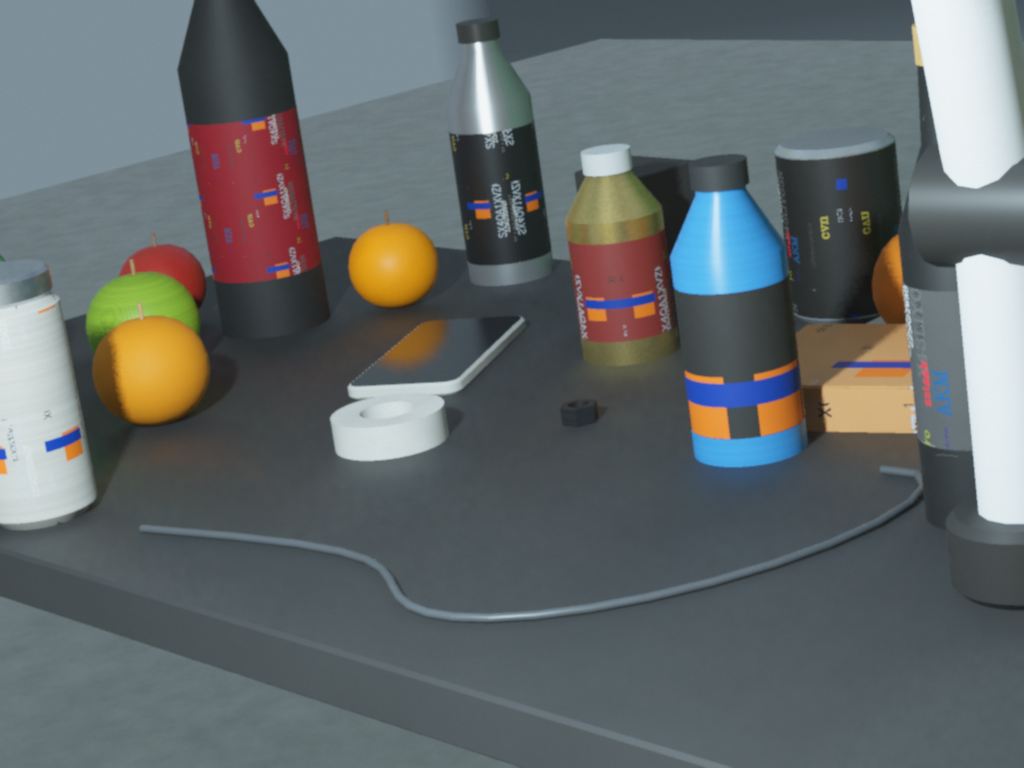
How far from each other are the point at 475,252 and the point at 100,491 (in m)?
0.441

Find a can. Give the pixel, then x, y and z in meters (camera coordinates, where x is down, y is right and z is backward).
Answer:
(837,218), at (-0.100, 0.197, -1.492)

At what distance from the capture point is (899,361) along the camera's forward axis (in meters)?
1.328

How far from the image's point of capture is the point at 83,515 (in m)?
1.348

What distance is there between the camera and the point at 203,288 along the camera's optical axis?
1.755m

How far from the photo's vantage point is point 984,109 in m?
0.979

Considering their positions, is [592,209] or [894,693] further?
[592,209]

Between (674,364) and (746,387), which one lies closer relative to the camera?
(746,387)

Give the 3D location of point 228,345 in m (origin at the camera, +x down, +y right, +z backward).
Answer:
(-0.026, -0.194, -1.683)

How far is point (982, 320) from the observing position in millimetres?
1014

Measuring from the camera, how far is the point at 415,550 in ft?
3.987

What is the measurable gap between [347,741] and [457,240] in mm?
2497

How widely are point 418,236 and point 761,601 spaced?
26.52 inches

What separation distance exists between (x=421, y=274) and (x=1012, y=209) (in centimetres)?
76.0

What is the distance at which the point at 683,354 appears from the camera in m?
1.280

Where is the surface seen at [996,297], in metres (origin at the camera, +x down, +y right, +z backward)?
(-0.035, 0.198, -1.008)

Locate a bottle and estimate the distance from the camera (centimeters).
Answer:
(620, 264), 147.6 centimeters

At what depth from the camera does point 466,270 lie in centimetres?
180.7

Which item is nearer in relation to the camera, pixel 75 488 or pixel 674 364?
pixel 75 488
